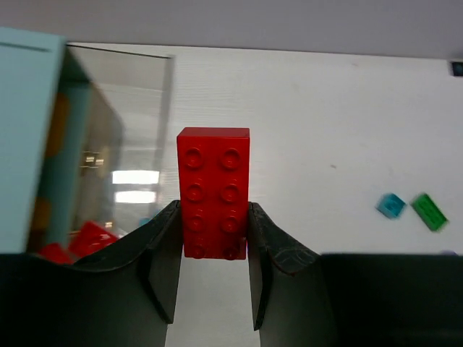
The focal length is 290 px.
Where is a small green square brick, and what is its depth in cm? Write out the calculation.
Position in the image: (430, 213)
Edge pixels: (417, 197), (440, 227)
Span in the image = sqrt((440 - 417)^2 + (227 - 197)^2) = 38 px
Real span ≈ 6.6 cm
Distance from the camera = focal length * real span / span in the image = 290 * 6.6 / 38 = 50.4 cm
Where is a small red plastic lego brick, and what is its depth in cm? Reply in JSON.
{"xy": [94, 238], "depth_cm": 25.0}
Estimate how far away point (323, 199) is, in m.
0.485
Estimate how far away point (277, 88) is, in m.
0.506
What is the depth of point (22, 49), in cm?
22.6
